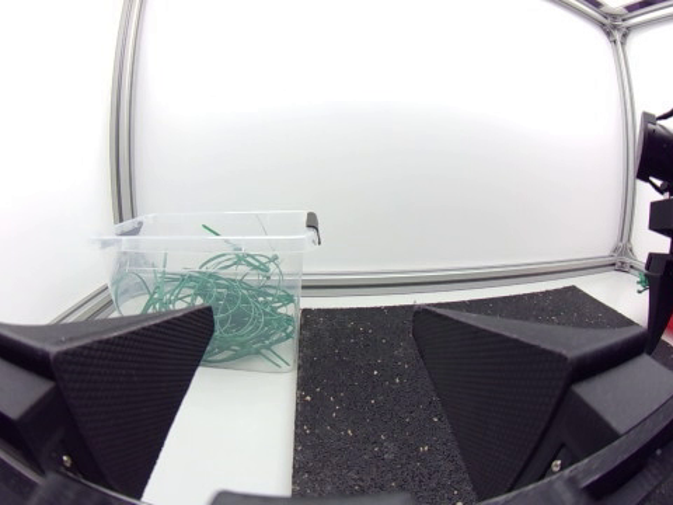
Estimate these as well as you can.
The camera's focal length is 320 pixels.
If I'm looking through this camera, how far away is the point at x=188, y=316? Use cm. 8.6 centimetres.
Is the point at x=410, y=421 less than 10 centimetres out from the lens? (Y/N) N.
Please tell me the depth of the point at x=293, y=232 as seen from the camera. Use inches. 18.5 inches.
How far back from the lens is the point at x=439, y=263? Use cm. 66.6 centimetres.
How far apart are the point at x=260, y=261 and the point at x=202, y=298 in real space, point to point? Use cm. 8.6 centimetres.
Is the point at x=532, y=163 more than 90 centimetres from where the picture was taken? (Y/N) N.
